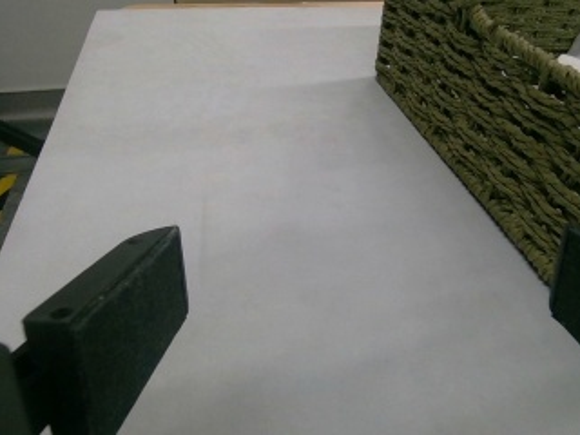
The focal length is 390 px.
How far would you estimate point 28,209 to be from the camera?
18.9cm

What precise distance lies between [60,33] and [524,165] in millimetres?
1458

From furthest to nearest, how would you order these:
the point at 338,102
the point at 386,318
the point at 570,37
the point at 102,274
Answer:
the point at 570,37
the point at 338,102
the point at 386,318
the point at 102,274

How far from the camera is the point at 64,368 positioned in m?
0.061

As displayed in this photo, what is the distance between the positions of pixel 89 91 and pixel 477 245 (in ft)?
0.850

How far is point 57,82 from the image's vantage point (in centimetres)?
135.4

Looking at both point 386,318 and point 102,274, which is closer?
point 102,274

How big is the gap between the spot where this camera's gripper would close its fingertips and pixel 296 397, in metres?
0.055

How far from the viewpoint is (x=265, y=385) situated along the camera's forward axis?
5.11 inches

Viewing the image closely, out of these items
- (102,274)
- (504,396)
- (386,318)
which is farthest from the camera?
(386,318)

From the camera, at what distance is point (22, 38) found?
4.098 ft

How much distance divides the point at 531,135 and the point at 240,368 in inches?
6.06

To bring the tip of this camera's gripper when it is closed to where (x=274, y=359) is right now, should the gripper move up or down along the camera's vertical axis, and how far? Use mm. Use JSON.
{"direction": "down", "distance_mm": 41}

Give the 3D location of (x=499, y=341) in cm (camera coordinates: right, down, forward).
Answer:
(7.8, 4.6, 14.0)

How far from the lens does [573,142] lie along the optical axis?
0.143 meters

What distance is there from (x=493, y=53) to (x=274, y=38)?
8.81 inches

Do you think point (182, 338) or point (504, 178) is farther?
point (504, 178)

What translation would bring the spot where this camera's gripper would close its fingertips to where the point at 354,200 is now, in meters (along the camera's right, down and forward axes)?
(0.013, -0.016, 0.085)

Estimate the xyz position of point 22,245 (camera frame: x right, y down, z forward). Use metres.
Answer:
(-0.110, 0.012, 0.173)

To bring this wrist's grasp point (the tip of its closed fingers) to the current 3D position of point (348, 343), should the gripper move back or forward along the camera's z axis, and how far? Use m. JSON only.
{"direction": "forward", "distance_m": 0.028}

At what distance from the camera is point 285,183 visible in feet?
0.676

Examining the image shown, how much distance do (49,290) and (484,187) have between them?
19.6 centimetres

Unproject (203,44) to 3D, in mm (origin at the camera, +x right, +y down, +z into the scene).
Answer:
(-72, -147, 340)

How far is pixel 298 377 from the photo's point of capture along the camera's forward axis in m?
0.131

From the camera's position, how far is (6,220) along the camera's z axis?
3.518ft

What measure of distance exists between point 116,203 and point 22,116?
1449 millimetres

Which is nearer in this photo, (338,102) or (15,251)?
(15,251)
